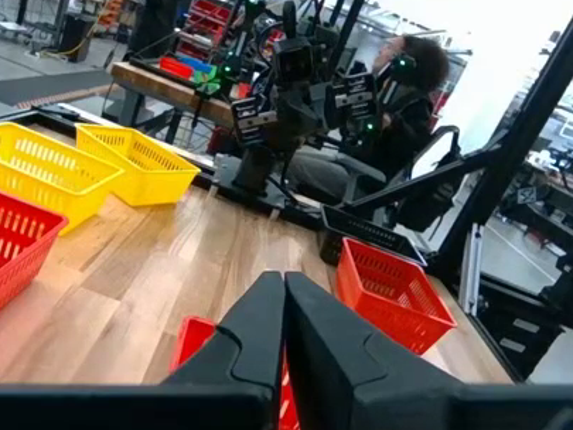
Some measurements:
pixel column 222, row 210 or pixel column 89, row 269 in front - Pixel column 89, row 269
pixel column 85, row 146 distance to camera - 60 cm
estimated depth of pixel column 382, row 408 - 5 cm
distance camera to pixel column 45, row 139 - 52 cm
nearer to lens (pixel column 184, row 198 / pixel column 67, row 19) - Pixel column 184, row 198
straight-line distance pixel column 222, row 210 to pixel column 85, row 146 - 22 cm
